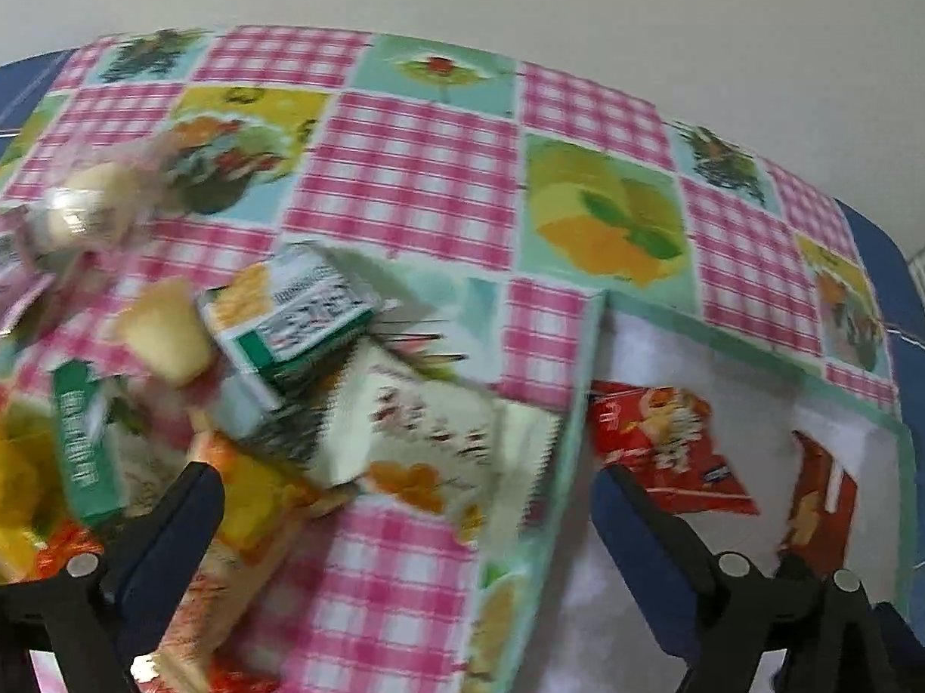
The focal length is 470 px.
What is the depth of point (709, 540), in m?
0.17
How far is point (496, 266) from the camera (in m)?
0.24
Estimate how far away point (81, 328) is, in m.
0.20
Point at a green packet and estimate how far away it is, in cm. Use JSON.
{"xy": [286, 315], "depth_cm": 18.8}
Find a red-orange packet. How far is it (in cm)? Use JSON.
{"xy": [652, 431], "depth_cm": 15.6}
